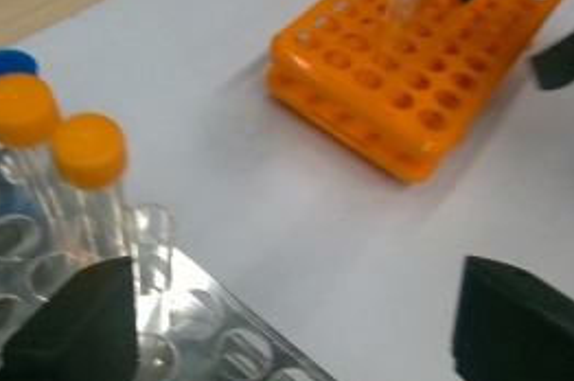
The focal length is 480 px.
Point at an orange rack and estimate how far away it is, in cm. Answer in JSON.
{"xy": [395, 84], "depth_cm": 28.2}
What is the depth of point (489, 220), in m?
0.31
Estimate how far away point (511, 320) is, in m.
0.08
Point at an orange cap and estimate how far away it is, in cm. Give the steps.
Pixel: (20, 110)
Opposite edges: (3, 77), (39, 142)
Apparent size = √((39 − 3)² + (142 − 77)²) = 74 px
Real size ≈ 2.2 cm
Depth = focal length × real size ÷ apparent size = 480 × 2.2 ÷ 74 = 14.3 cm
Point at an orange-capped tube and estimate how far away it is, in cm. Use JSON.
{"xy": [88, 139], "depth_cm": 13.5}
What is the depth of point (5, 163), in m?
0.19
